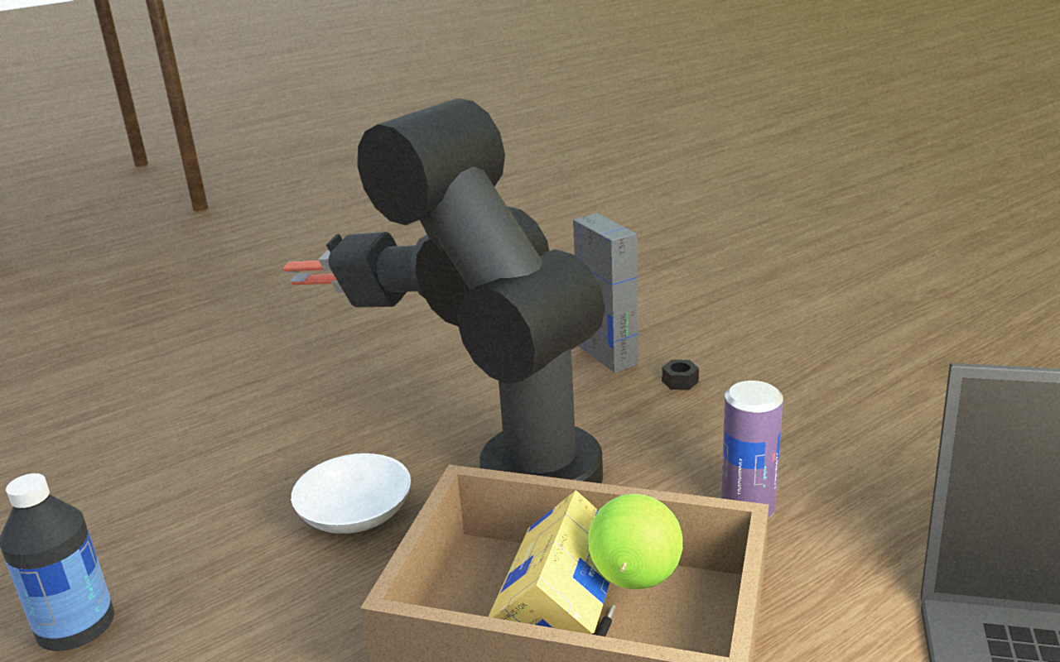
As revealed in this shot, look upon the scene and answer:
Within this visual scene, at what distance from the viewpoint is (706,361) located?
1257mm

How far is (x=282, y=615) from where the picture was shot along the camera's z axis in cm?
89.4

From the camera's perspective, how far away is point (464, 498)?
0.953 metres

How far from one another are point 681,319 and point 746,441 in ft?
1.490

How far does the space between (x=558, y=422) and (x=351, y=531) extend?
227mm

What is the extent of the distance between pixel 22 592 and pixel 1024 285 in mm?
1283

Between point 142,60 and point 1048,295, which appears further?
point 142,60

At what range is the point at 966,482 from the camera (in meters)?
0.801

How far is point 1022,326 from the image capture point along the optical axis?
1289 millimetres

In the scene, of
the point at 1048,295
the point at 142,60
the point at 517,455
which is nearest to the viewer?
the point at 517,455

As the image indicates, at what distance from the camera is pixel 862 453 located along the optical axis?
1.062 m

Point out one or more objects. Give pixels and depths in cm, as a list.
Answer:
- can (752, 443): 92.3 cm
- bowl (351, 492): 104.5 cm

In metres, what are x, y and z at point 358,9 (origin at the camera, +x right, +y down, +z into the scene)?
(-0.666, -1.246, 3.859)

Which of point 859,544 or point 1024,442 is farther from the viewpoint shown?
point 859,544

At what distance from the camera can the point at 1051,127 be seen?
202.3 cm

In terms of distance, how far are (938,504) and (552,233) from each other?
37.64 inches

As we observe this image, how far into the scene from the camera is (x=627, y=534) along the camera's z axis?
0.787m

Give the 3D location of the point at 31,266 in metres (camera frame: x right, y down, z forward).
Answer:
(-0.841, -0.110, 1.680)
